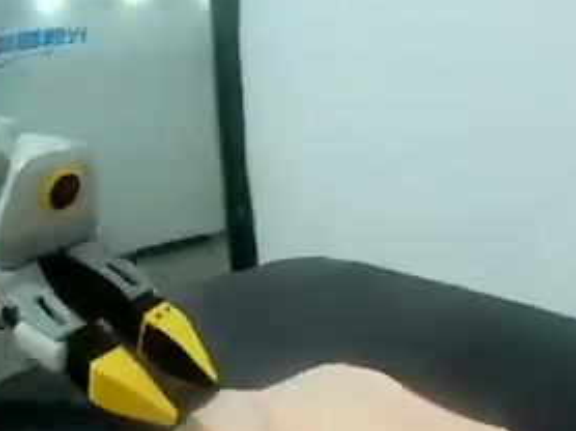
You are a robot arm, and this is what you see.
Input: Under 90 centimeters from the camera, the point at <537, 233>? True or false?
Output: True
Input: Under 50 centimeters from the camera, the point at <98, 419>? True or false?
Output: True
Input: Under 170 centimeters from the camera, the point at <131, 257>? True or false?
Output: True
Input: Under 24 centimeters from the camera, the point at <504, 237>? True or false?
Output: False
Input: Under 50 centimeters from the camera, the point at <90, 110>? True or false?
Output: False
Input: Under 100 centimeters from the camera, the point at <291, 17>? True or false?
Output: True
